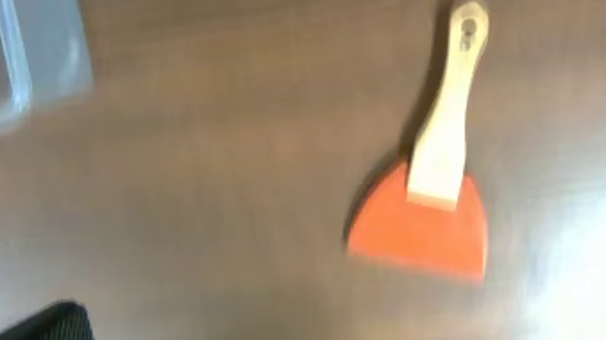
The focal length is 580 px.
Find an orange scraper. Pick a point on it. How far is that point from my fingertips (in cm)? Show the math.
Where the fingertips would meet: pixel (361, 331), depth ≈ 9.5 cm
Orange scraper: pixel (417, 229), depth ≈ 40.6 cm
Forward = object depth − fingertip depth = 40.6 − 9.5 = 31.1 cm
Right of the fingertips ≈ 3.8 cm
Down from the fingertips ≈ 4.4 cm
Straight-line distance = √(forward² + right² + down²) = √(31.1² + 3.8² + 4.4²) = 31.6 cm
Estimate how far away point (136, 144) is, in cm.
41.4
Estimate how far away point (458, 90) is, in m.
0.381
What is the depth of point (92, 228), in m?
0.424
